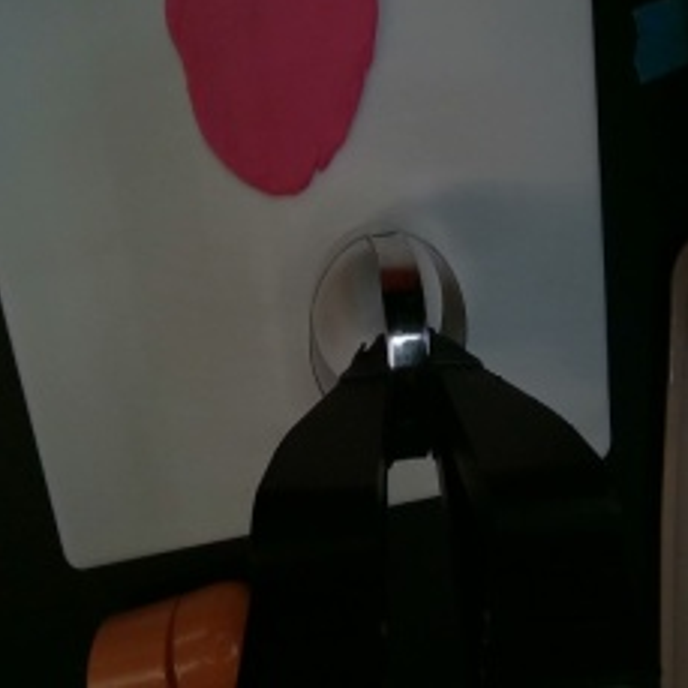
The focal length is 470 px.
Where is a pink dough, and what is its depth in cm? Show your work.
Pixel: (274, 55)
Endpoints: (181, 57), (371, 57)
Span in pixels = 371 - 181 = 190 px
Actual span ≈ 8.3 cm
Distance = focal length * actual span / span in pixels = 470 * 8.3 / 190 = 20.5 cm
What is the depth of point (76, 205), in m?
0.21
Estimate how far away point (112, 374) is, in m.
0.23
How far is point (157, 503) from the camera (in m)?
0.24
